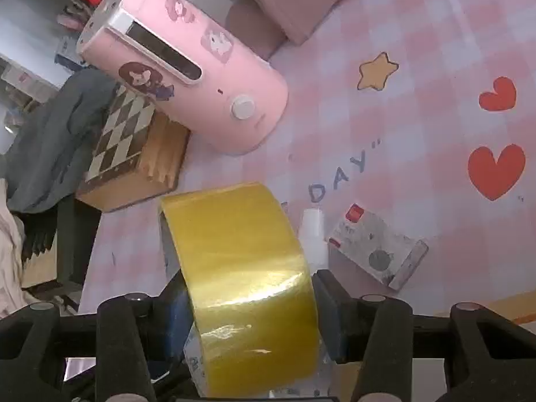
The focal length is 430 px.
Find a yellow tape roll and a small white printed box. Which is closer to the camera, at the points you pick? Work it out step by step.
Yellow tape roll: pixel (244, 283), depth ≈ 12.5 cm
Small white printed box: pixel (377, 249), depth ≈ 22.8 cm
Compare the depths: 12.5 < 22.8
Closer to the camera: yellow tape roll
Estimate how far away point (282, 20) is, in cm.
37.7
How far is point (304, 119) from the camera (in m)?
0.344
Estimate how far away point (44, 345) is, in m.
0.070
